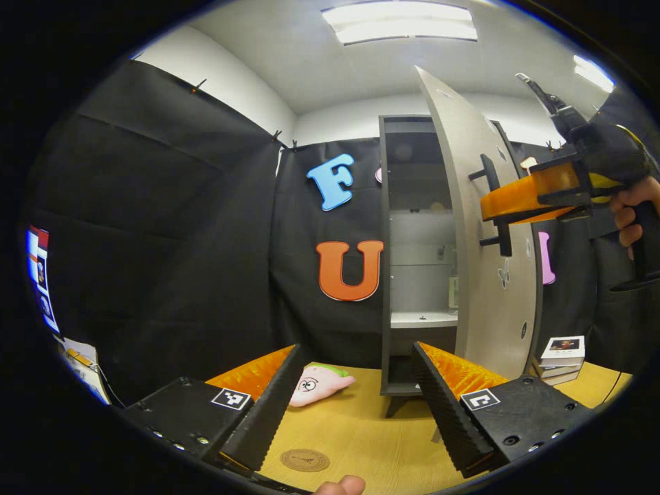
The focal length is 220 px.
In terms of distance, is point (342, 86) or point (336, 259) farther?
point (342, 86)

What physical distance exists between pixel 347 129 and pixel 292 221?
1131 millimetres

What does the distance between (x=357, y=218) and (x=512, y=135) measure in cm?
139.6

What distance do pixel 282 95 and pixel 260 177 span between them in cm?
133.6

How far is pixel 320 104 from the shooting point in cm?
172.6

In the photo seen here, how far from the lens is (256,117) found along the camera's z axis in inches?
53.12

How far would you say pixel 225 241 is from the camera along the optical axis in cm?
83.4

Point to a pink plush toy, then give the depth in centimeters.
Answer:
[318,383], 51.3 centimeters

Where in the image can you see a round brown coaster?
(304, 459)

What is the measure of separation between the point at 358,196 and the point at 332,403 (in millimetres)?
955

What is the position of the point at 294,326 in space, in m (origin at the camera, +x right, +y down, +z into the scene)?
(-0.175, 0.416, 0.958)

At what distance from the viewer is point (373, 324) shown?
2.667 ft

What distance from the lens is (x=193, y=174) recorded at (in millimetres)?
693

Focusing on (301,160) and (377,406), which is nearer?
(377,406)

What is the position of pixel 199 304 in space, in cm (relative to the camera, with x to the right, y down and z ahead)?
(-50.8, 24.1, 71.2)

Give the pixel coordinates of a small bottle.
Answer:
(452, 293)

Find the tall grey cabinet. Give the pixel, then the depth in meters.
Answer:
(389,274), 0.414 meters

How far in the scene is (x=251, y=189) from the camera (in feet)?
3.132

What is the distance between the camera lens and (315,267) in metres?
0.967

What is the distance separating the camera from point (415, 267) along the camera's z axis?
0.663m

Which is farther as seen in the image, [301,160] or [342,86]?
[342,86]
